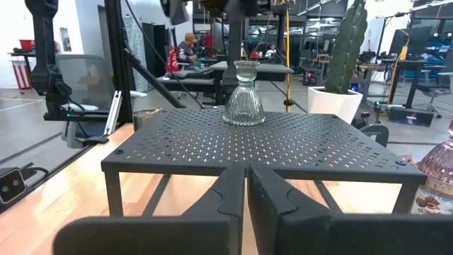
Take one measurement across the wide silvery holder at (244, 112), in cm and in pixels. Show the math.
Actual span ≈ 9.6 cm
Edges: (243, 124), (247, 61)
Span in pixels = √((247 − 243)² + (124 − 61)²) = 63 px
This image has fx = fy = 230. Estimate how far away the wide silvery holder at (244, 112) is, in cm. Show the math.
Depth = focal length × actual span / span in pixels = 230 × 9.6 / 63 = 35.0 cm
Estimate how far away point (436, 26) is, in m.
3.691
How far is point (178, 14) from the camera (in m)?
0.338
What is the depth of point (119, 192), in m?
0.246
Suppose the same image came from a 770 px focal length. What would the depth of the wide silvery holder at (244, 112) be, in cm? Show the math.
Depth = focal length × actual span / span in pixels = 770 × 9.6 / 63 = 117.3 cm
